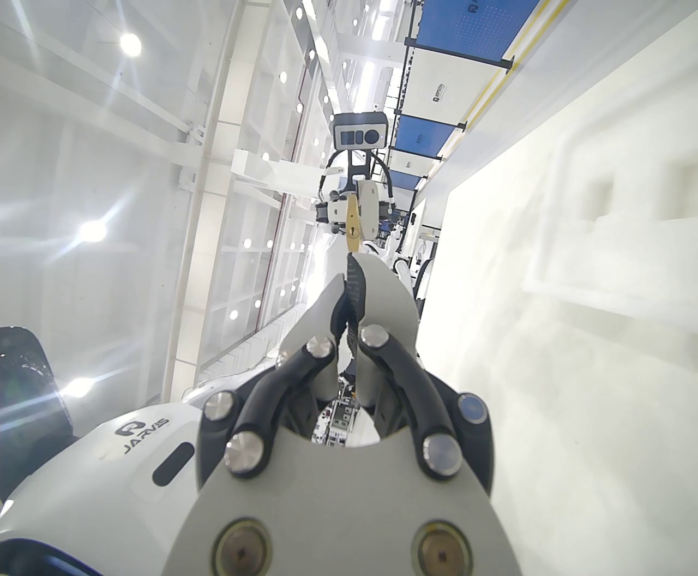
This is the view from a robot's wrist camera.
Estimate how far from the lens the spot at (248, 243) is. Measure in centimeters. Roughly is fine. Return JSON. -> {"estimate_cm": 487}
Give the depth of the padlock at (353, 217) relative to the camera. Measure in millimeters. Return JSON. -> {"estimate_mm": 230}
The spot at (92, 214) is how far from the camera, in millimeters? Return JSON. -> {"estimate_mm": 2468}
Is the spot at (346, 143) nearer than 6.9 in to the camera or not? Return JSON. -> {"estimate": false}
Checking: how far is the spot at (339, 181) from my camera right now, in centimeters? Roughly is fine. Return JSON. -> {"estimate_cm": 36}
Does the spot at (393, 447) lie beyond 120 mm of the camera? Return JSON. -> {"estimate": false}
